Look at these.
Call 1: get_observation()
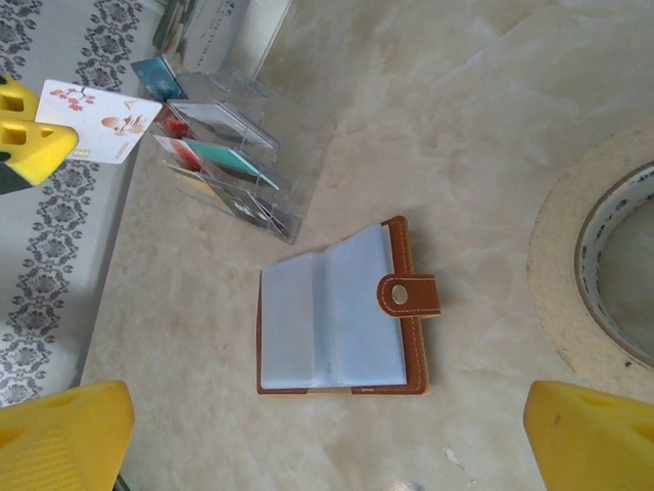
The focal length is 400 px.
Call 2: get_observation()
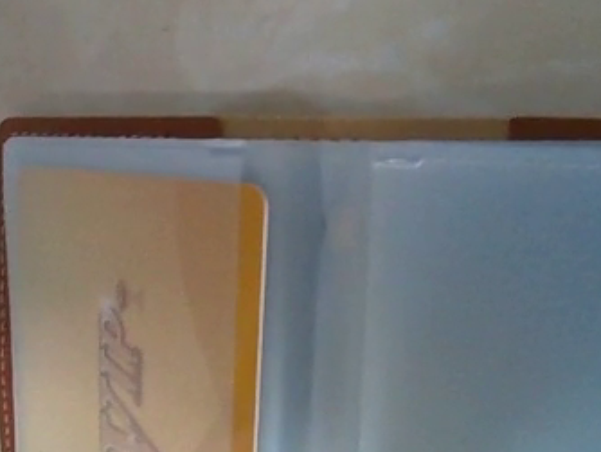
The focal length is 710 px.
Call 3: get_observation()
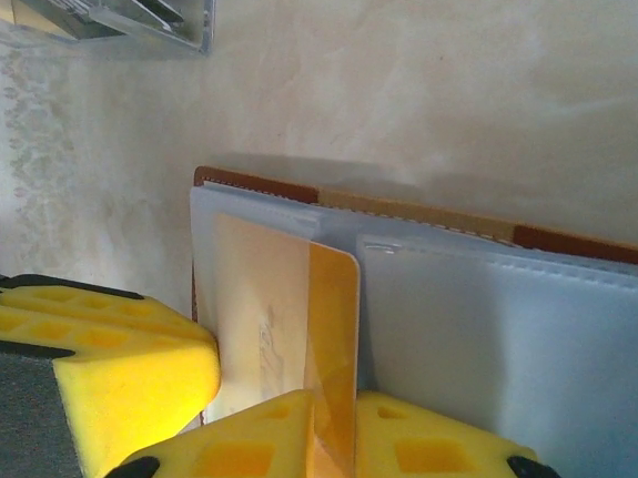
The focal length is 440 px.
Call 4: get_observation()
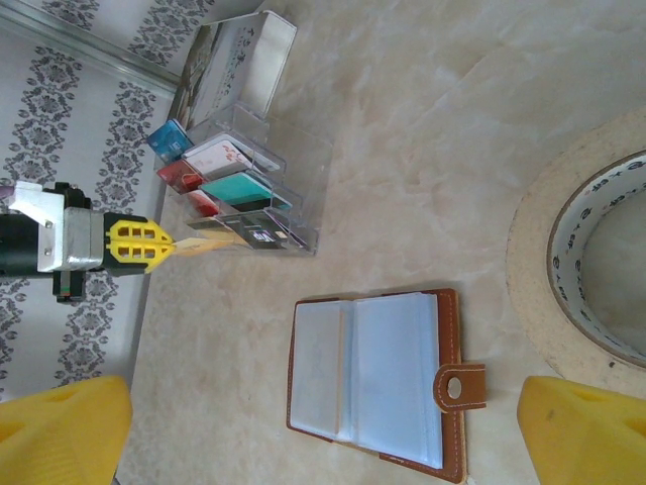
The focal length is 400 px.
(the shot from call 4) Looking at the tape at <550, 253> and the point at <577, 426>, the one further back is the tape at <550, 253>.
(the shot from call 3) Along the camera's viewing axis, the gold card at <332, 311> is 8.7 cm out.
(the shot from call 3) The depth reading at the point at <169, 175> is 16.2 cm.
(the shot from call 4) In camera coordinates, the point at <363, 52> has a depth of 35.0 cm.
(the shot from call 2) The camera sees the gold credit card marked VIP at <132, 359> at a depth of 11.9 cm.
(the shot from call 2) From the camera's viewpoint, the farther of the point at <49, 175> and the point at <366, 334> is the point at <49, 175>.
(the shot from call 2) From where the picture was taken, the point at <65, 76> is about 13.7 cm away.
